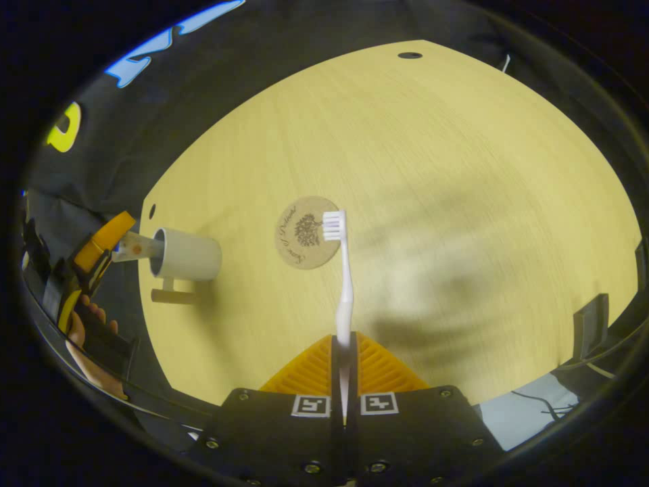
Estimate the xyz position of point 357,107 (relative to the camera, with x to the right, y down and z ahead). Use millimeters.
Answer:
(50, -255, 301)

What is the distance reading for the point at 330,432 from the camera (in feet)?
0.144

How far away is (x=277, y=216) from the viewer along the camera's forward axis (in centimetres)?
29.9

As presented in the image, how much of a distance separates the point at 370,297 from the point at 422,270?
0.062 meters

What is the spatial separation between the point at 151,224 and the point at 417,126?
72.7 cm

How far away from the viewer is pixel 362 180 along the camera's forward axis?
0.259 meters

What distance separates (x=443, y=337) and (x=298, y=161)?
0.317 m

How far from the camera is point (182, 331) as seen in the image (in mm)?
358

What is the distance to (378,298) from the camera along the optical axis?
215 mm

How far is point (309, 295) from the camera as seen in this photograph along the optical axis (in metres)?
0.249

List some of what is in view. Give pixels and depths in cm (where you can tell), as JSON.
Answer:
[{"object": "white plastic toothbrush", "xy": [345, 312], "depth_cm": 13.2}, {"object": "dark upright block", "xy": [591, 316]}, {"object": "round cork coaster", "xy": [303, 233], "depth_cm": 27.1}]

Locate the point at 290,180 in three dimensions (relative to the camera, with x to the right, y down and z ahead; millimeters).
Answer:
(-49, -104, 307)

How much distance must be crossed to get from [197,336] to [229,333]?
0.109 m

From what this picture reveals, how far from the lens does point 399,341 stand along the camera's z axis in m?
0.194

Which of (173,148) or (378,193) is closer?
(378,193)

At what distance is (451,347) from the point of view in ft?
0.556

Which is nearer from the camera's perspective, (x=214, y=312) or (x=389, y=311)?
(x=389, y=311)

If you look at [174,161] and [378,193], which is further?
[174,161]
